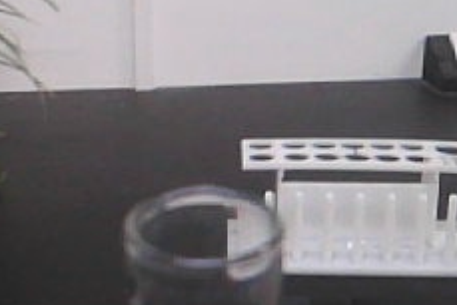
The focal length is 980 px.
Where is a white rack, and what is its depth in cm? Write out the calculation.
Position in the image: (362, 226)
Edges: (361, 273), (364, 139)
Span in pixels = sqrt((364 - 361)^2 + (273 - 139)^2) = 134 px
Actual span: about 12.6 cm
Distance from the camera = focal length * actual span / span in pixels = 980 * 12.6 / 134 = 92.1 cm
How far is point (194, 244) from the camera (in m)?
0.102
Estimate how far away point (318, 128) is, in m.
1.282
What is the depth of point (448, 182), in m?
1.101
